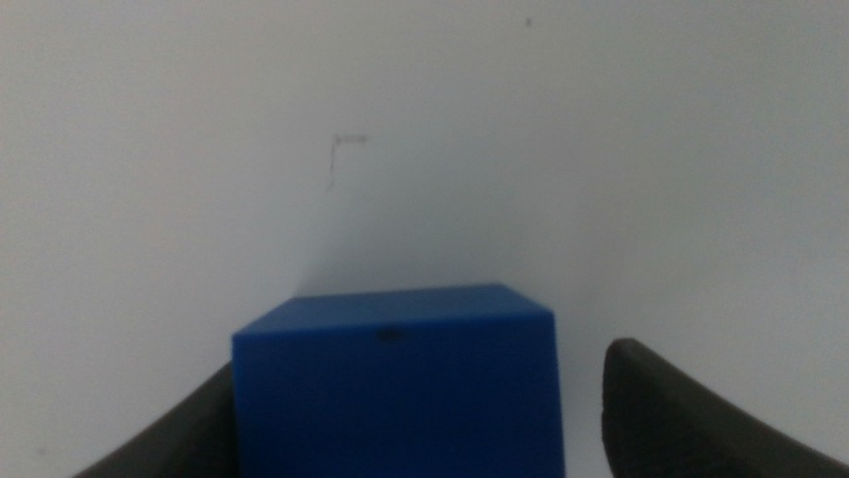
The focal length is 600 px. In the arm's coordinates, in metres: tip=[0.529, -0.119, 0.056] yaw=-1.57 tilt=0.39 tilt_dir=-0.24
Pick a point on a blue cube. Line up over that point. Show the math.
Blue cube: pixel (399, 387)
Where the gripper would land: (444, 395)
Gap right in the image ≈ -0.010 m
Gap up in the image ≈ 0.007 m
Image right, in the arm's axes = (cos(yaw), sin(yaw)) = (cos(-1.57), sin(-1.57)) = (0.001, -1.000)
Image up, in the arm's axes = (-sin(yaw), cos(yaw)) = (1.000, 0.001)
Move = gap right × image right + gap up × image up = -0.010 × (0.001, -1.000) + 0.007 × (1.000, 0.001) = (0.007, 0.010) m
Goal = tip + move = (0.529, -0.119) + (0.007, 0.010) = (0.536, -0.109) m
Distance to move = √(0.007² + 0.010²) = 0.012 m
Lined up to begin with (within 0.02 m)? 0.012 < 0.02, so yes
